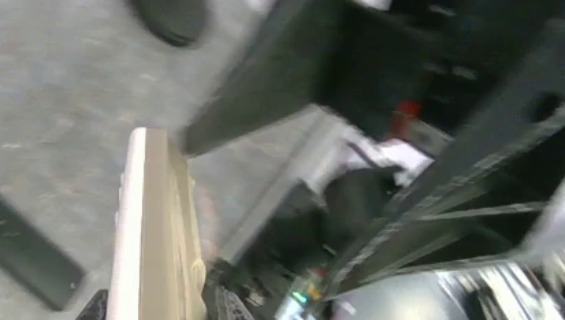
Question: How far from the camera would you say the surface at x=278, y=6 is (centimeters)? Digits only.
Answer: 23.6

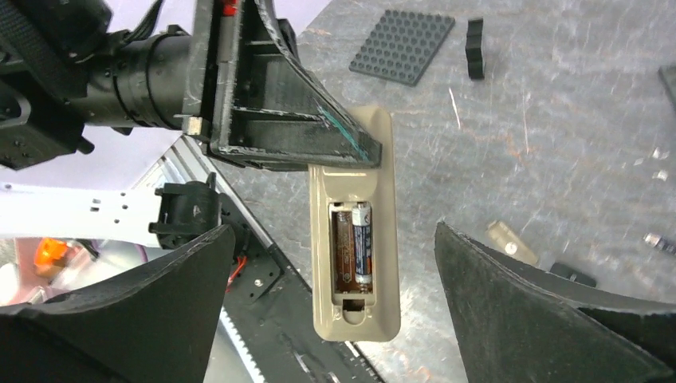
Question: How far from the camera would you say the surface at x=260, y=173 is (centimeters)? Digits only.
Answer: 57.8

